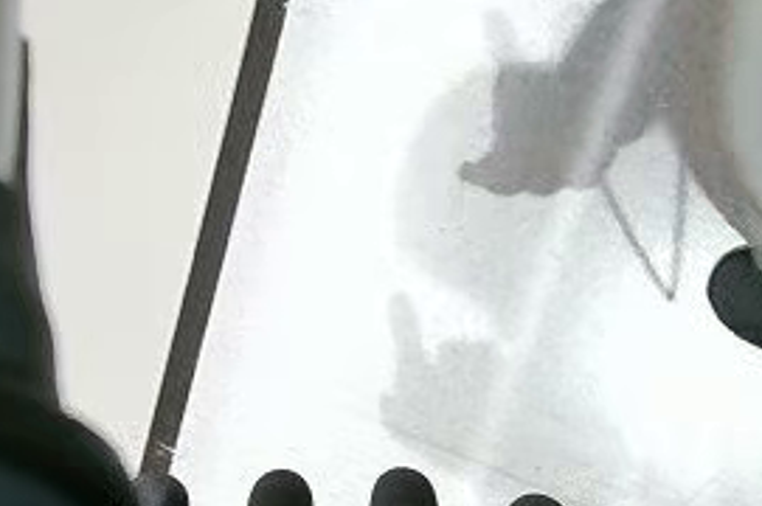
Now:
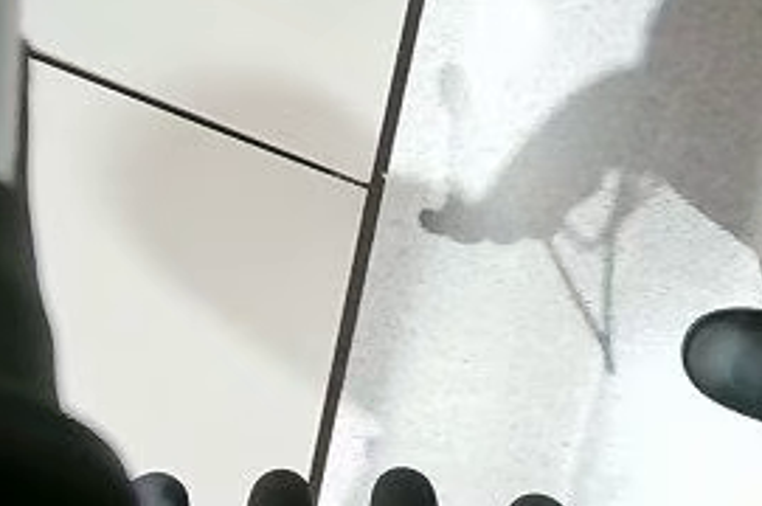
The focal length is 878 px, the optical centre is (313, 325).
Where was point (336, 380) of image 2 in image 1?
[236, 162]
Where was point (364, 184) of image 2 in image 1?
out of view
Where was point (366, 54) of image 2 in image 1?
out of view
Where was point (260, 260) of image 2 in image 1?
out of view
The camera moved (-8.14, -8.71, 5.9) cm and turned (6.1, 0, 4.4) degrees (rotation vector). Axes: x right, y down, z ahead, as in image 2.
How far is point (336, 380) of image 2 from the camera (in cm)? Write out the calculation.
Same point in image 1: (236, 162)
Lens distortion: small
Corrected for the turn = (236, 162) rotated by (-6.1, 0, -4.4) degrees = (228, 263)
Shift in y = 263 - 380 = -117 px
Pixels from centre = 263 - 325 = -62 px
Depth = (focal length × move down - pixels from centre × move ahead) / shift = (878 × (-8.71) - (-62) × 5.9) / (-117) = (-7647.38 - (-365.8)) / (-117) = -7281.58 / (-117) = 62.2 cm
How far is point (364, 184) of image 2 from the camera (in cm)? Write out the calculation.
Same point in image 1: out of view, so can't triangulate
Estimated depth ≈ 56.7 cm
